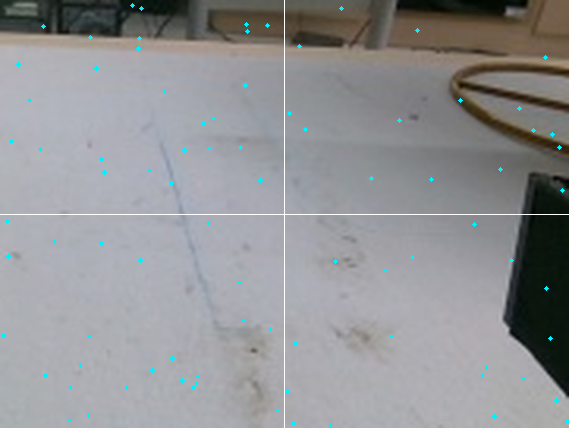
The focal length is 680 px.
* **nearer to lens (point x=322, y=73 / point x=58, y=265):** Point x=58, y=265
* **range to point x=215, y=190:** 29.8 centimetres
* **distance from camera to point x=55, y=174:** 28.7 centimetres
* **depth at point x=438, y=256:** 28.3 centimetres
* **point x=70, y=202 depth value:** 26.9 centimetres
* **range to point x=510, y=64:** 53.5 centimetres
